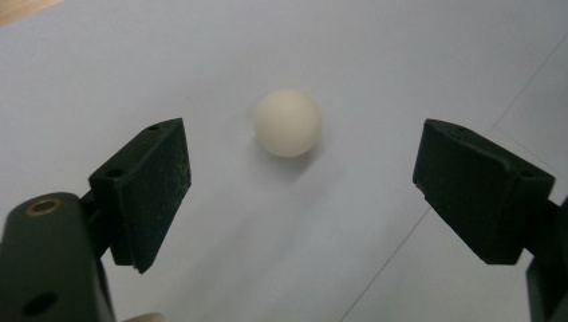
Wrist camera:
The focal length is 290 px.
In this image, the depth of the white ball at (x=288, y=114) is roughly 15.5 cm.
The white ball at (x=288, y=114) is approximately 3.7 cm in width.
